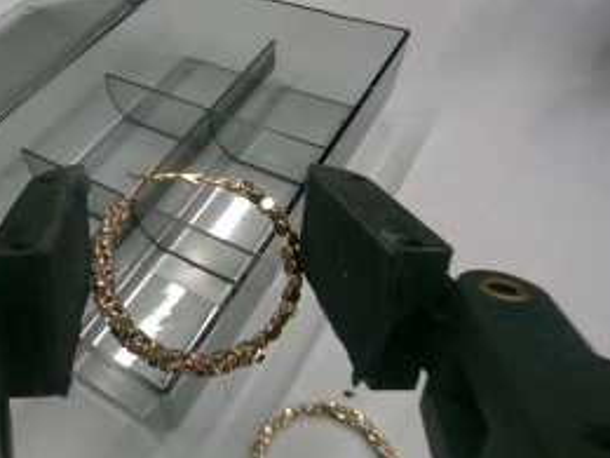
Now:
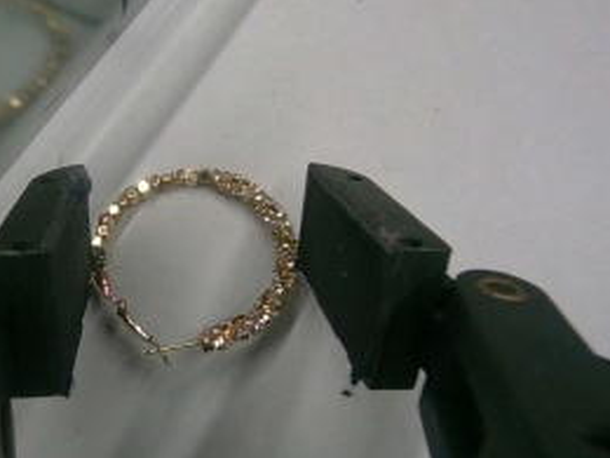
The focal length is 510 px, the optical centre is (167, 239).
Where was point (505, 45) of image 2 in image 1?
hidden
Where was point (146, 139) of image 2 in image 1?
[288, 382]
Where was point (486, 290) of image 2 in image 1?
on the gripper
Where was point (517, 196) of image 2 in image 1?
hidden
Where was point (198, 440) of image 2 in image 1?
out of view
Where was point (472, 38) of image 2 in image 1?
hidden
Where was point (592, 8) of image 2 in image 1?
out of view
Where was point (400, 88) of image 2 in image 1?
hidden
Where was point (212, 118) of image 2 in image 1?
[334, 365]
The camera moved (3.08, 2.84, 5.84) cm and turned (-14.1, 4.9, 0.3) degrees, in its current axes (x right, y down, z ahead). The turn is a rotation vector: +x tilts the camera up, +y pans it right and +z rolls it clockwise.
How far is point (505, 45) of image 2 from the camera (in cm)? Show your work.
Match in image 1: hidden, so can't triangulate
Depth ≈ 13.1 cm
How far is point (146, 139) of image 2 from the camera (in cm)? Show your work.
Match in image 1: (288, 382)
Lens distortion: small
Corrected for the turn = (288, 382) rotated by (14.1, -4.9, -0.3) degrees = (239, 251)
Parallax in y = 251 - 139 = 112 px
Pixels from centre = 251 - 239 = 12 px
Depth = (focal length × move down - pixels from centre × move ahead) / parallax = (510 × 2.84 - 12 × 5.84) / 112 = (1448.4 - 70.08) / 112 = 1378.32 / 112 = 12.3 cm
